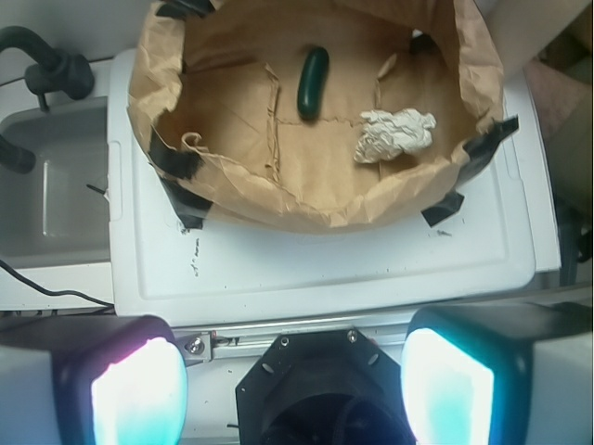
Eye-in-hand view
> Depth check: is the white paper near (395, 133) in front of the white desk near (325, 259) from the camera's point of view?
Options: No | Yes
Yes
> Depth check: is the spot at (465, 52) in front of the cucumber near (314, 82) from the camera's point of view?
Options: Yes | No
Yes
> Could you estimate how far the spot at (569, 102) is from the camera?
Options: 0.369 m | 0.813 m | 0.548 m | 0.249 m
0.369 m
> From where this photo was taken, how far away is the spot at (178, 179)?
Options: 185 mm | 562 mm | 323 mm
185 mm
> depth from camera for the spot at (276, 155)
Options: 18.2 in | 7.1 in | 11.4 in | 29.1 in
11.4 in
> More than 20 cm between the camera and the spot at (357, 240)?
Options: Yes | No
Yes
